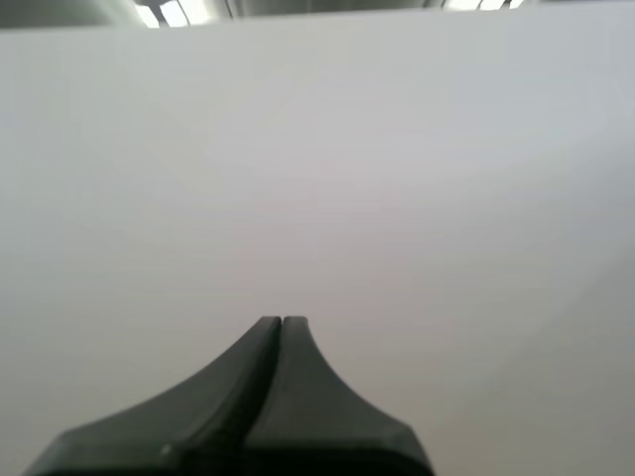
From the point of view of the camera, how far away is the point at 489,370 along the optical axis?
0.527 meters

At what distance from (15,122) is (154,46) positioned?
0.220m

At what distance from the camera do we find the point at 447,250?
52.3 centimetres

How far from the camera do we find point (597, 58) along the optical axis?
53.6 cm

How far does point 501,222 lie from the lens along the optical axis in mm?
525

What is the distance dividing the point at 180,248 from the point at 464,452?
0.479 metres

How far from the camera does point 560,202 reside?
52.7cm

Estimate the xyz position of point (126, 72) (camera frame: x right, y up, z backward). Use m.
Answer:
(-0.269, 0.224, -0.520)

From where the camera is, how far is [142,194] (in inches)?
20.11

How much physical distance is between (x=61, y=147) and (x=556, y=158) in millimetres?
679

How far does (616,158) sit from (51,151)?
78.0cm

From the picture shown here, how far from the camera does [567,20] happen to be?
54.0 cm

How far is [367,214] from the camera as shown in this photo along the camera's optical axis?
520 mm

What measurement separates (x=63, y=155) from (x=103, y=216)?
10.5 centimetres

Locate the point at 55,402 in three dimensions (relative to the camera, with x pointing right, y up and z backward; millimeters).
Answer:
(-364, -223, -515)

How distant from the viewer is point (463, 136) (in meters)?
0.524

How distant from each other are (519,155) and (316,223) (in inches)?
11.60

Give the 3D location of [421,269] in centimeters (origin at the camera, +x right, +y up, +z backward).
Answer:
(13.1, -4.4, -52.3)
